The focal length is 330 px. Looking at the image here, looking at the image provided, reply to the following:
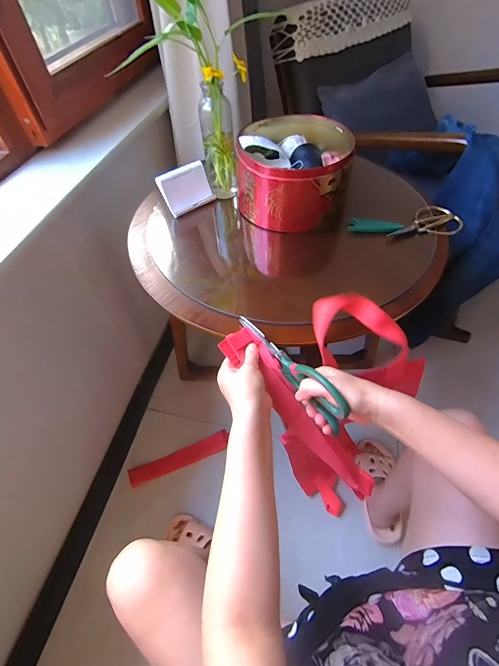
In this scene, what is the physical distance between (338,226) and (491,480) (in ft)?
1.56

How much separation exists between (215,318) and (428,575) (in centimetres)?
47.8

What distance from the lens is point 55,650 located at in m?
0.71

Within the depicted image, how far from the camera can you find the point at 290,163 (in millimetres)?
621

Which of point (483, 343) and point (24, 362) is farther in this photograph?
point (483, 343)

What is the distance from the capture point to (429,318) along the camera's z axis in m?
0.99

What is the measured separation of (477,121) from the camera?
132.5 cm

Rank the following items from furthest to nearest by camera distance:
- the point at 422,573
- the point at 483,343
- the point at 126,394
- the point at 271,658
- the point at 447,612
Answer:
the point at 483,343, the point at 126,394, the point at 422,573, the point at 447,612, the point at 271,658

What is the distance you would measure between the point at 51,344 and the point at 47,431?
0.652 feet

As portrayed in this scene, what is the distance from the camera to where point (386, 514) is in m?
0.78

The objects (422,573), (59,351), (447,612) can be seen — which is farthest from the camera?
(59,351)

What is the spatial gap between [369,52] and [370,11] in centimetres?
10.0

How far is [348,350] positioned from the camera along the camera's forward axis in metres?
1.10

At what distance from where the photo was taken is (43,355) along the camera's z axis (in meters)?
0.68

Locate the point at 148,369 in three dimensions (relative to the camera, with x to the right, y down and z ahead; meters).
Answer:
(-0.310, 0.114, 1.014)

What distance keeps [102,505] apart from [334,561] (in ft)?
2.00

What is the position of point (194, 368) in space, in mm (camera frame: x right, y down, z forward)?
(-173, 114, 1041)

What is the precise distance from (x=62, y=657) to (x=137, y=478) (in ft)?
1.22

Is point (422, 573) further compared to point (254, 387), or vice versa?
point (422, 573)

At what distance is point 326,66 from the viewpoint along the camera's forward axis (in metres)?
0.96

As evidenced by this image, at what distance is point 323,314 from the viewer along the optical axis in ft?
1.45

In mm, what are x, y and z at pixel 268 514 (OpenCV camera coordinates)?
(20, 188, 341)

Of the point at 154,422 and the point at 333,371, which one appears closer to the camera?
the point at 333,371
